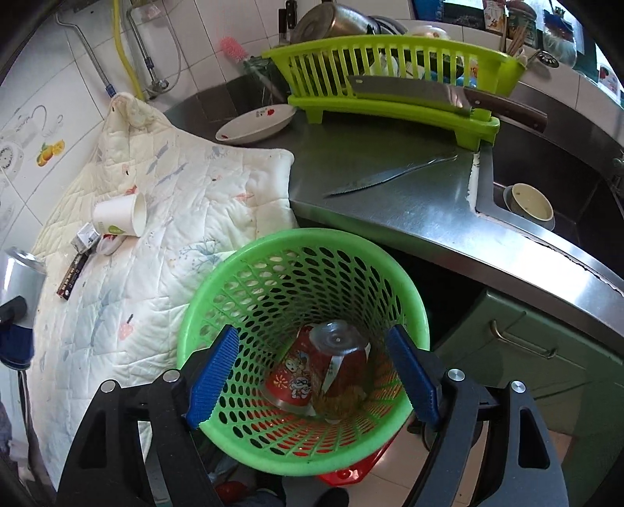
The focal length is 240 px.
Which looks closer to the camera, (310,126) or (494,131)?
(494,131)

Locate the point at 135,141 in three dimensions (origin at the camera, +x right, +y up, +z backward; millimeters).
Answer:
(-442, 311, -423)

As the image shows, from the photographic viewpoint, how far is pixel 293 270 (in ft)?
1.117

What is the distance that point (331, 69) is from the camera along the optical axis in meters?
0.298

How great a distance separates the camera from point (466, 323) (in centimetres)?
27.3

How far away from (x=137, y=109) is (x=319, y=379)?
2.218 ft

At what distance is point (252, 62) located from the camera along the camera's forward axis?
1.552 feet

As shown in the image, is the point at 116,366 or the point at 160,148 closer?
the point at 116,366

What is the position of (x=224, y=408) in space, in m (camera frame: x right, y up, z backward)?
(-0.098, -0.163, -0.225)

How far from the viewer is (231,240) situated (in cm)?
30.3

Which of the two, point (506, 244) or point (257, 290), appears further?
point (257, 290)

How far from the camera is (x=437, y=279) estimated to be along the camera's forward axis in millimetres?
270

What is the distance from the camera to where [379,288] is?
27.7 centimetres

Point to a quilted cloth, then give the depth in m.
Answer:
[187,202], 0.331 m

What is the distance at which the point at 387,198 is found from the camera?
0.261 m

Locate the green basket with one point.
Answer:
(304, 350)

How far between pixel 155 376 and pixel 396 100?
0.531 m

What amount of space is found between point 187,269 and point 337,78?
14.75 inches

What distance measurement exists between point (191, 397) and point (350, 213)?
0.769 ft
